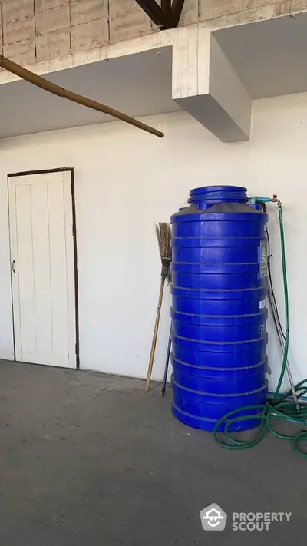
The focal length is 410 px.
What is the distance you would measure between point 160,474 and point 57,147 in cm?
320

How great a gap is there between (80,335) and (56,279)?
628mm

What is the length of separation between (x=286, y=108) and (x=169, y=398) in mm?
2535

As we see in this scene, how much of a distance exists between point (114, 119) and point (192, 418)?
107 inches

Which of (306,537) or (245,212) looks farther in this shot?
(245,212)

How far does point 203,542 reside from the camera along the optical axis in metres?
1.86

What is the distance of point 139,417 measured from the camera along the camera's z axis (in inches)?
122

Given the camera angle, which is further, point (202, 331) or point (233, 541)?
point (202, 331)

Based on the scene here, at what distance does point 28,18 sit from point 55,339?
2.88m

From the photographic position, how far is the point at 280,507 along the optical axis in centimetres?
207

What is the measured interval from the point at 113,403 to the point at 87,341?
3.04ft

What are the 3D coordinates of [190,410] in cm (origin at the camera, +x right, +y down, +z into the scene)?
(27, 99, 292)

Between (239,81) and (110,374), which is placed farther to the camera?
(110,374)

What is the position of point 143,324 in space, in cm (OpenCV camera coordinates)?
(-9, 49, 386)

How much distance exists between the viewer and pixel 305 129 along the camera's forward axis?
10.3 ft

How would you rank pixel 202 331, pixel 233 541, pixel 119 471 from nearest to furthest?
pixel 233 541 → pixel 119 471 → pixel 202 331

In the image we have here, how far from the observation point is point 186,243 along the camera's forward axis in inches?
112

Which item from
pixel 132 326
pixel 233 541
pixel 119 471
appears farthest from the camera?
pixel 132 326

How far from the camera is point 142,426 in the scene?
9.71ft

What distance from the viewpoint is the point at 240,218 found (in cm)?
272

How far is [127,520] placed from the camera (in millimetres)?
1995

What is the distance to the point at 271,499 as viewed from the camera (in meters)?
2.13

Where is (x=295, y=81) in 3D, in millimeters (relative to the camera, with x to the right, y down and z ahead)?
(999, -1353, 2863)
